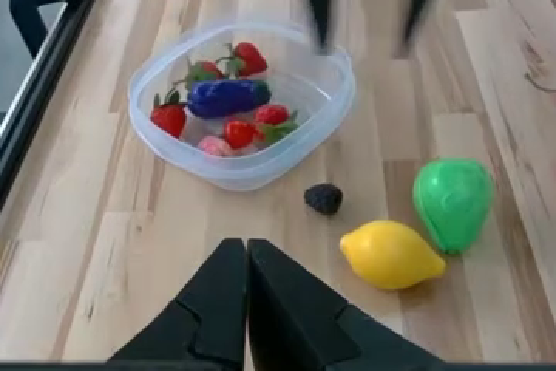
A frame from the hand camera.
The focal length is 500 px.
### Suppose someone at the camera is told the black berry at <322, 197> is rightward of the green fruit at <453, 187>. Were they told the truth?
No

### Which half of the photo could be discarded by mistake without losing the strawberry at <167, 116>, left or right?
Right

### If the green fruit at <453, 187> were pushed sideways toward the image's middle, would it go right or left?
Left

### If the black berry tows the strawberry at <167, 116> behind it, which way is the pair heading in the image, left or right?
Right

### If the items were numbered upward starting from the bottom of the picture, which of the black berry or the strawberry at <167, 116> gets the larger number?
The strawberry

